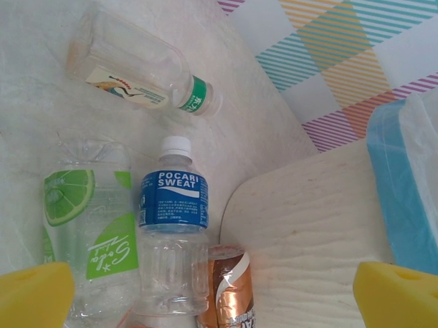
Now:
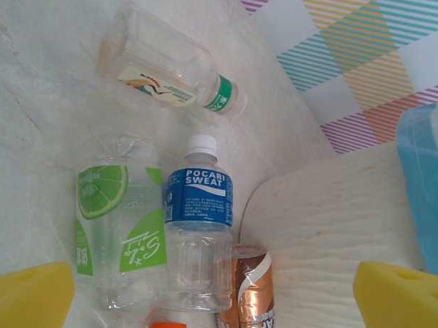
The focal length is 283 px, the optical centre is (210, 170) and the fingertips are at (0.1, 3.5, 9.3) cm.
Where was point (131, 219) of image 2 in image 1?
[99, 225]
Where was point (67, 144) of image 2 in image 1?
[33, 149]
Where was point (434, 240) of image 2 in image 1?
[402, 237]
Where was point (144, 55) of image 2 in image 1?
[112, 57]
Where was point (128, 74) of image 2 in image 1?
[96, 76]
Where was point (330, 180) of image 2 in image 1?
[306, 178]
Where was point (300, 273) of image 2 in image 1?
[278, 272]
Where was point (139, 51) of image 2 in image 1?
[106, 53]
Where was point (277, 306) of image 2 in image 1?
[256, 306]
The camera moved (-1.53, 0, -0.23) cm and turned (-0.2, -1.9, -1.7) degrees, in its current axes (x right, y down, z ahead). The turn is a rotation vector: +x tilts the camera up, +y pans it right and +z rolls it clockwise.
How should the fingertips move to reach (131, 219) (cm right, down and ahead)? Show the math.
In image 1: (99, 225)
Lens distortion: small
With the camera's turn undone = (99, 225) rotated by (0.2, 1.9, 1.7) degrees = (108, 220)
Disparity in x = 108 - 131 = -23 px
Pixels from centre = 108 - 210 = -102 px
Depth = (focal length * move right - pixels from centre * move ahead) / disparity = (283 * (-1.53) - (-102) * (-0.23)) / (-23) = (-432.99 - 23.46) / (-23) = -456.45 / (-23) = 19.8 cm
Right of the camera = (x - centre x) * depth / focal length = (131 - 210) * 19.8 / 283 = -5.5 cm
Down from the camera = (y - centre y) * depth / focal length = (219 - 170) * 19.8 / 283 = 3.4 cm
From the fingertips = (right, down, depth) - fingertips = (-5.5, 3.4, 19.8) - (0.1, 3.5, 9.3) = (-5.6, -0.1, 10.5) cm
Between the fingers? no
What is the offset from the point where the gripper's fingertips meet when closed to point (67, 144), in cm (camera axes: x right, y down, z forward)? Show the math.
In image 1: (33, 149)
Lens distortion: small
With the camera's turn undone = (33, 149) rotated by (0.2, 1.9, 1.7) degrees = (46, 143)
Disparity in x = 46 - 67 = -21 px
Pixels from centre = 46 - 210 = -164 px
Depth = (focal length * move right - pixels from centre * move ahead) / disparity = (283 * (-1.53) - (-164) * (-0.23)) / (-21) = (-432.99 - 37.72) / (-21) = -470.71 / (-21) = 22.4 cm
Right of the camera ≈ -11.5 cm
Down from the camera ≈ -2.1 cm
From the fingertips = (right, down, depth) - fingertips = (-11.5, -2.1, 22.4) - (0.1, 3.5, 9.3) = (-11.6, -5.6, 13.1) cm
Between the fingers? no
